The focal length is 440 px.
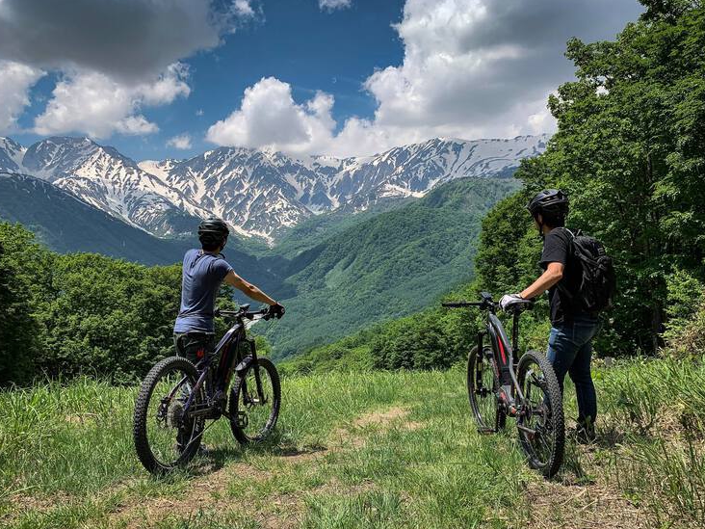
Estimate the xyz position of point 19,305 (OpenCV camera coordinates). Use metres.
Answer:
(-19.88, 2.48, 26.02)

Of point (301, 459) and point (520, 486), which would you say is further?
point (301, 459)

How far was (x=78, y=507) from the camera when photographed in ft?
11.1

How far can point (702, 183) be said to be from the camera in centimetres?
1681

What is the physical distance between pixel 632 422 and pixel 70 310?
45336 mm

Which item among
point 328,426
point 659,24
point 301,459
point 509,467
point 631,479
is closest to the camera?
point 631,479

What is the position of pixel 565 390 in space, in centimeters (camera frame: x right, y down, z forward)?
(329, 195, 689)

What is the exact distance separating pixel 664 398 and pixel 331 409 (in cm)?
434

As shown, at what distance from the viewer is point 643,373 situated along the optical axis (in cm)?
553

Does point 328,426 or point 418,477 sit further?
point 328,426

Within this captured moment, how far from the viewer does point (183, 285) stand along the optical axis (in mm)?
5335

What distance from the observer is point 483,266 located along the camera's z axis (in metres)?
37.8

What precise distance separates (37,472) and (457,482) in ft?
12.3

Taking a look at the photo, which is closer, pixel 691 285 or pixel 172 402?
pixel 172 402

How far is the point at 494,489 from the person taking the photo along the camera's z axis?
11.4ft

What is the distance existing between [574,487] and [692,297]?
16.4 meters

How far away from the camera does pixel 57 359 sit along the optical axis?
3672 centimetres

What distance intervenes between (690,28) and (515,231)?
19396 mm

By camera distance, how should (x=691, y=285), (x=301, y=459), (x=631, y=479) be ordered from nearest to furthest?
(x=631, y=479)
(x=301, y=459)
(x=691, y=285)

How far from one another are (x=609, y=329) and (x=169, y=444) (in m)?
23.3

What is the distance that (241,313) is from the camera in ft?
17.5

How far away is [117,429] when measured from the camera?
5292mm

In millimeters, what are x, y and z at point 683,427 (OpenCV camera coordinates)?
(3131, 1543, 4248)
